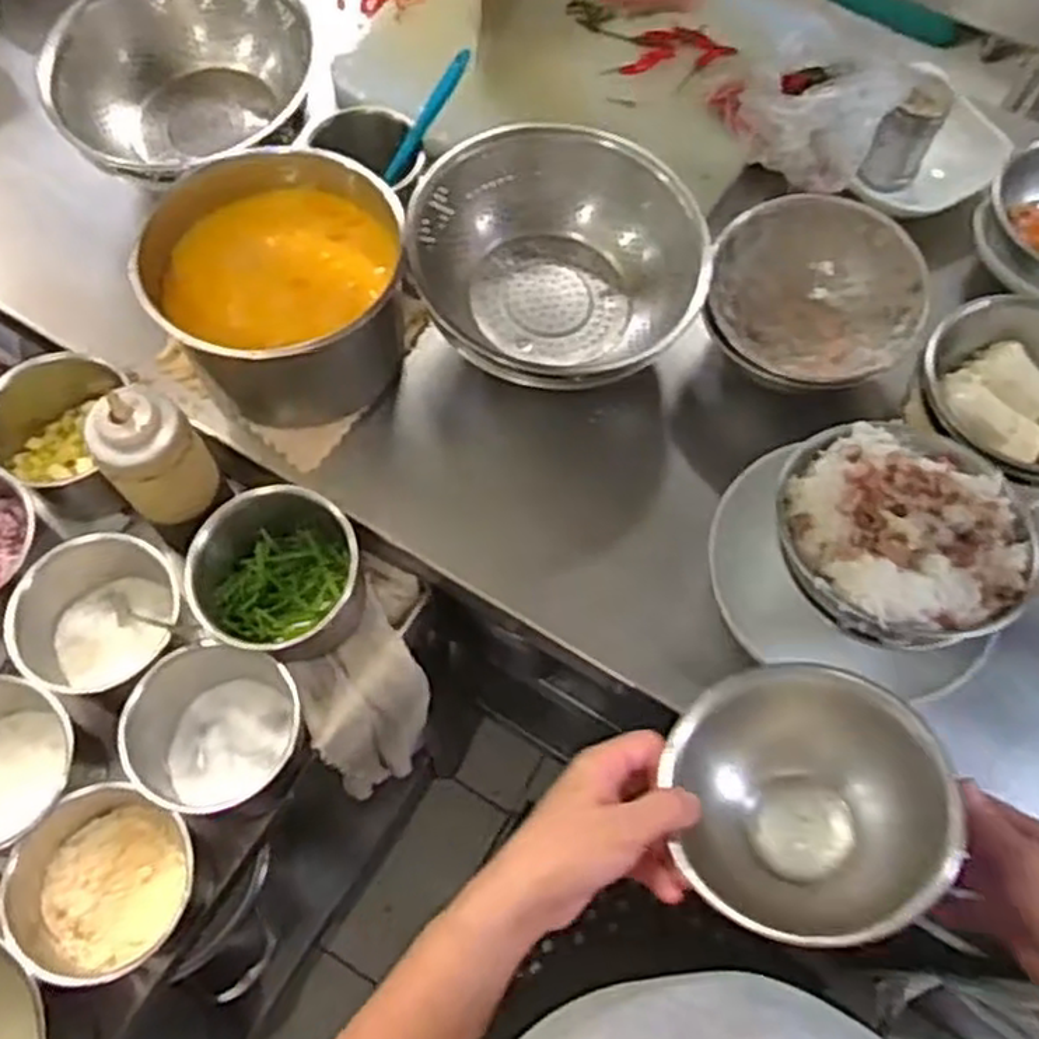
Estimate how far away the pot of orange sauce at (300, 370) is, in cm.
74.4
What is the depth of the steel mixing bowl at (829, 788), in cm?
53.0
